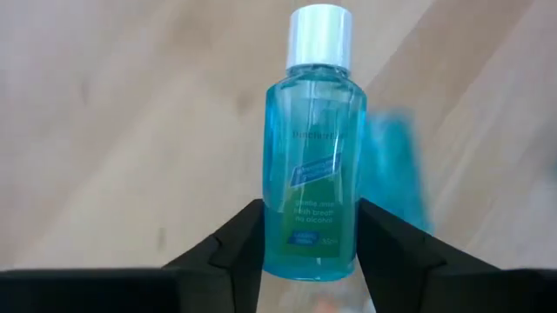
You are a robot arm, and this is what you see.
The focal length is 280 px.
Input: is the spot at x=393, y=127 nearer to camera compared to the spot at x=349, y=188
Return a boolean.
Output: false
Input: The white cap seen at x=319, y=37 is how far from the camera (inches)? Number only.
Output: 3.5
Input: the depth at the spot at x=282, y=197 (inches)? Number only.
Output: 3.5
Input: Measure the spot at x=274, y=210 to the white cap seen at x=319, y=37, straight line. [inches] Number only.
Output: 2.3
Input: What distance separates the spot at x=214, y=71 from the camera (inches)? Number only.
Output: 6.7
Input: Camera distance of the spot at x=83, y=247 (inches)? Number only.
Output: 6.0
